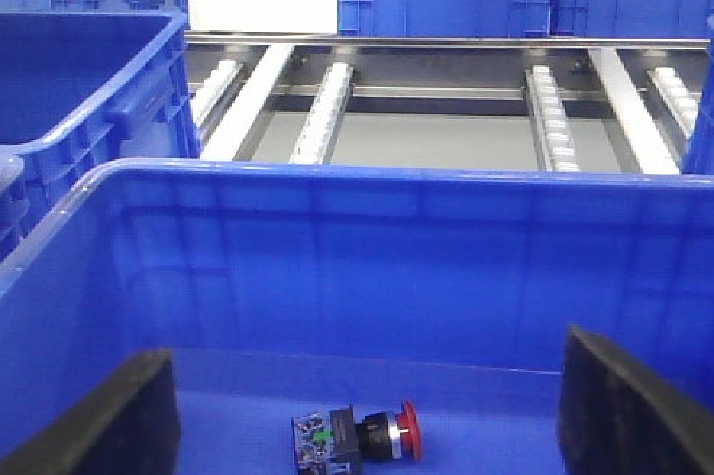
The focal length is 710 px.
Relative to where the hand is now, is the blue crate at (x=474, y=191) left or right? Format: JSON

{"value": "right"}

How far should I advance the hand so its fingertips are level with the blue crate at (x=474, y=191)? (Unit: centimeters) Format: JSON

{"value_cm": 30.7}

